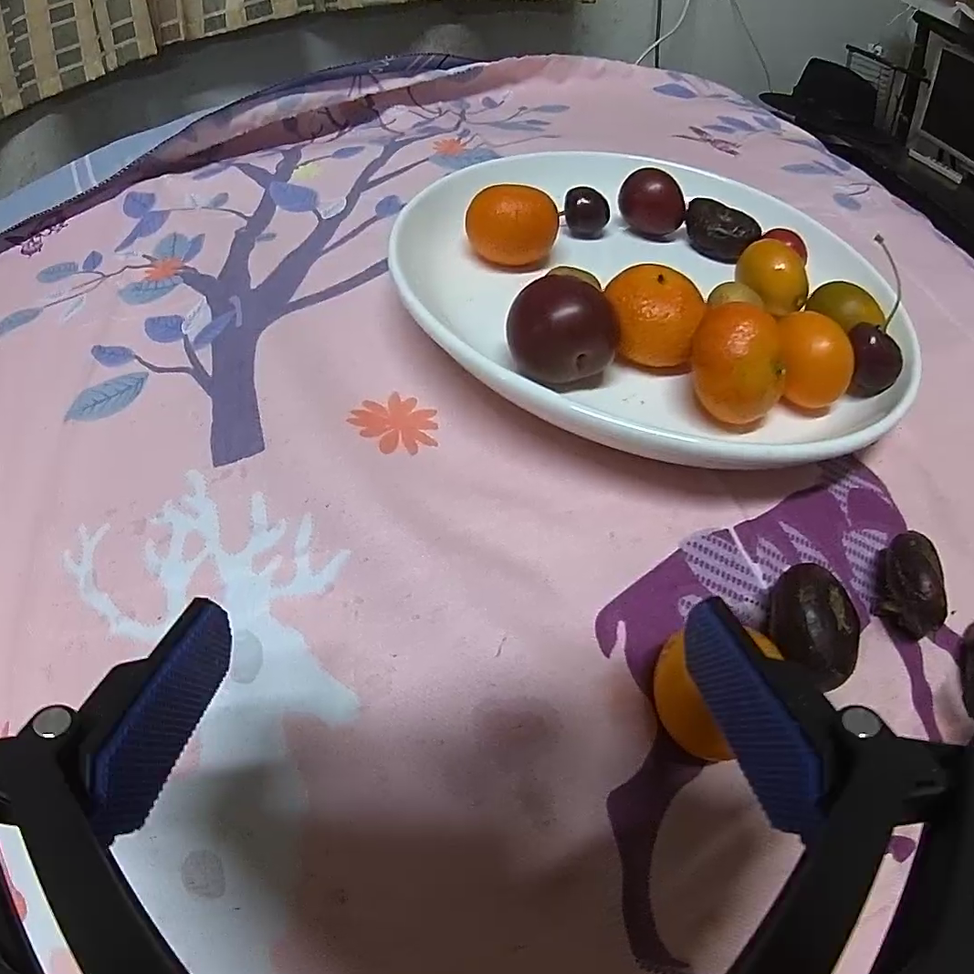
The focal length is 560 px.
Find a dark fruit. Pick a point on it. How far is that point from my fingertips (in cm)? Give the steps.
Where the fingertips would meet: at (455, 596), depth ≈ 13.1 cm
Dark fruit: at (562, 328), depth ≈ 18.6 cm
Forward = object depth − fingertip depth = 18.6 − 13.1 = 5.5 cm
Right of the fingertips ≈ 3.7 cm
Down from the fingertips ≈ -7.6 cm
Straight-line distance = √(forward² + right² + down²) = √(5.5² + 3.7² + (-7.6)²) = 10.1 cm
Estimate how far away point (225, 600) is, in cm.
16.1
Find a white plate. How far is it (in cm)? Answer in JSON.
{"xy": [455, 295], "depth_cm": 24.8}
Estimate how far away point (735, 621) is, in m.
0.10
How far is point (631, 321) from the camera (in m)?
0.20
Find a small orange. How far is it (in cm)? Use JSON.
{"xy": [511, 225], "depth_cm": 24.6}
